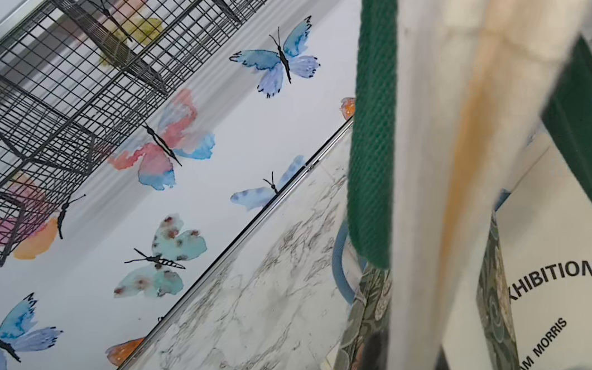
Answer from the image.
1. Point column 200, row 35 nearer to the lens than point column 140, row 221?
Yes
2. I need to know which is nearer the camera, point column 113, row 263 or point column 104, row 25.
From the camera's viewpoint, the closer of point column 113, row 263 and point column 104, row 25 is point column 104, row 25.
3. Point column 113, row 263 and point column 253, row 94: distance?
The estimated distance from point column 253, row 94 to point column 113, row 263 is 32.8 centimeters.
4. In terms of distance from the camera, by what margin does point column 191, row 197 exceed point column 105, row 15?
Behind point column 105, row 15, at a greater camera distance, sits point column 191, row 197, by 17.1 centimeters.
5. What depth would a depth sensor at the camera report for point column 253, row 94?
In this image, the depth of point column 253, row 94 is roughly 63.3 centimeters.
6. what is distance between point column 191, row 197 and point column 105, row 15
Going straight from point column 191, row 197 to point column 105, row 15 covers 28.0 centimeters.
